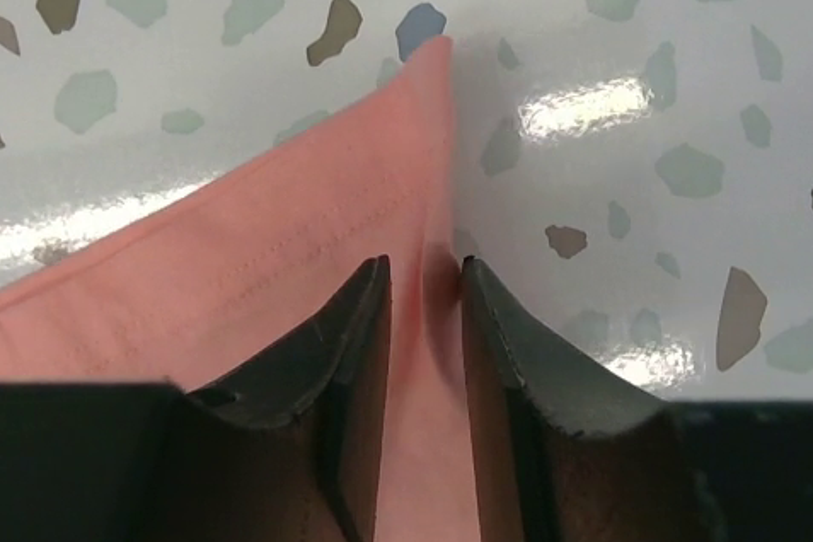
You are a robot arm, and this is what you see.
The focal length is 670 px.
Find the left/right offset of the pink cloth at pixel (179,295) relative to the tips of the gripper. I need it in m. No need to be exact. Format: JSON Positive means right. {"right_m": -0.07}
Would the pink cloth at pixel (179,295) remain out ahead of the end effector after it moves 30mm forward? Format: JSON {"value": false}
